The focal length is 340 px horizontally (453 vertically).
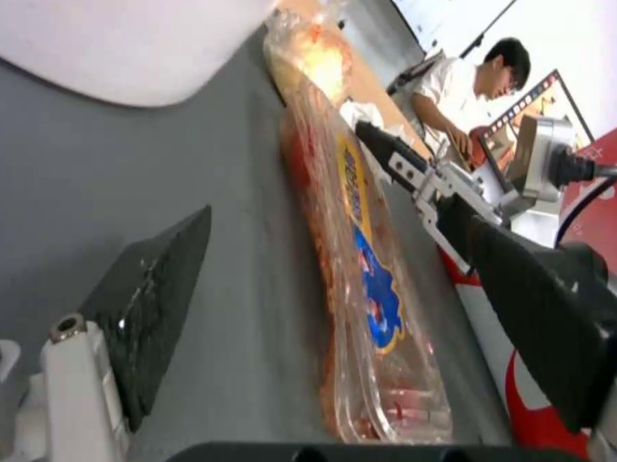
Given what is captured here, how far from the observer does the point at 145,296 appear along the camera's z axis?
8.4 centimetres

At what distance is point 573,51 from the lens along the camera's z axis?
285.3 cm

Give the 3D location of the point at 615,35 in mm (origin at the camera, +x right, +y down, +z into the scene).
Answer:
(2577, -1227, 2735)

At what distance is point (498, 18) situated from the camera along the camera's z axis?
279.6cm

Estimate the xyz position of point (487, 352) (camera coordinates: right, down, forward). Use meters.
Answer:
(0.229, 0.117, 0.422)

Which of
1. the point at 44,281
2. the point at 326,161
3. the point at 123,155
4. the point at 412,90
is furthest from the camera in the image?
the point at 412,90

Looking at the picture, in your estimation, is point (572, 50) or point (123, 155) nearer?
point (123, 155)

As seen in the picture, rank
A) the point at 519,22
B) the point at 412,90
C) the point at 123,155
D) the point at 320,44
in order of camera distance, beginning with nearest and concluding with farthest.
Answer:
the point at 123,155, the point at 320,44, the point at 412,90, the point at 519,22

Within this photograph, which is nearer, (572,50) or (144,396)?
(144,396)

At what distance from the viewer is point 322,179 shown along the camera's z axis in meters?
0.222

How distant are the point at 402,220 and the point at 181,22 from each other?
0.357 metres

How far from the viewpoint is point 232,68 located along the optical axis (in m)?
0.270

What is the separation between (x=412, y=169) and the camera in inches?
11.27

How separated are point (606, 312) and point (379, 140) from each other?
232 millimetres

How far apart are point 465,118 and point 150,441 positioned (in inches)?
91.47

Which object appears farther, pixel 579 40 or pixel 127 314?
pixel 579 40

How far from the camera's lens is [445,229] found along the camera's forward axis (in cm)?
27.4

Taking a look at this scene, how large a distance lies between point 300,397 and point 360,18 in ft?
10.399

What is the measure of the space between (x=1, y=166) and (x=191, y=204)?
77 mm

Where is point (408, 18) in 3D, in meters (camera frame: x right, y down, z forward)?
(0.848, -1.363, 2.810)

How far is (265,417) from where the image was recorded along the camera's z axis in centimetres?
16.0

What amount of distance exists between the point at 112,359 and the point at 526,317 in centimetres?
10.9

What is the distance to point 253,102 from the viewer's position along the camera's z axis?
27.2cm
